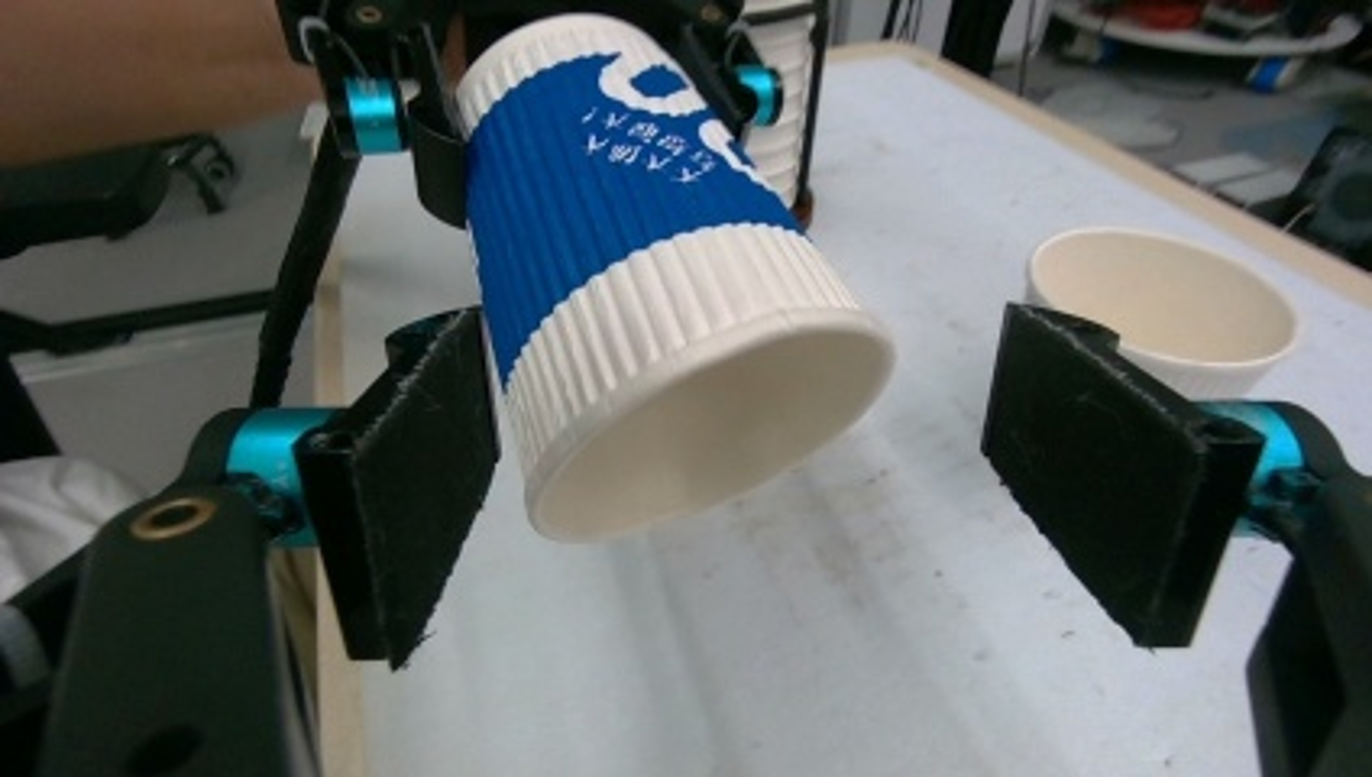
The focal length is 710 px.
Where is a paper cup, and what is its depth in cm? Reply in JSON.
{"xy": [694, 351], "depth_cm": 9.8}
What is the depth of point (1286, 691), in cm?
6.4
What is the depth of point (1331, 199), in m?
1.265
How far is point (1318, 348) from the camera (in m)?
0.345
